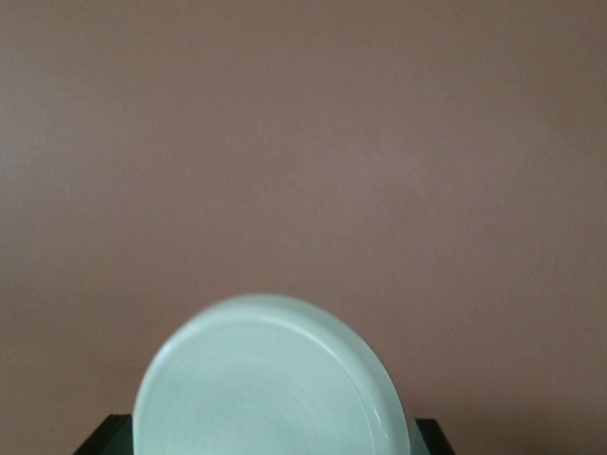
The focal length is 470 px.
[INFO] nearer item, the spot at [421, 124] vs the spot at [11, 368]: spot at [421, 124]
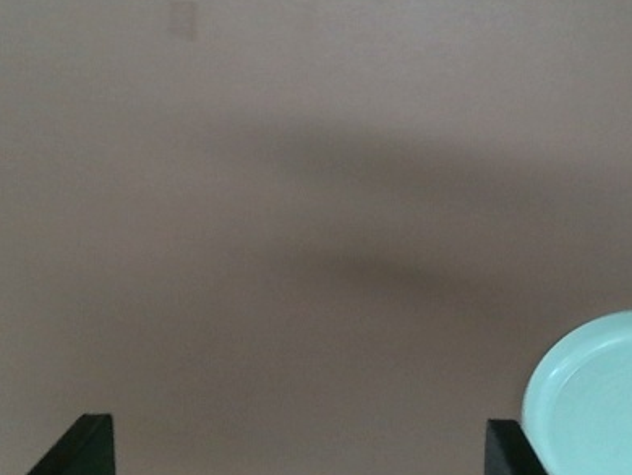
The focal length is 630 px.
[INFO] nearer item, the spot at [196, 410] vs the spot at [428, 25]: spot at [428, 25]
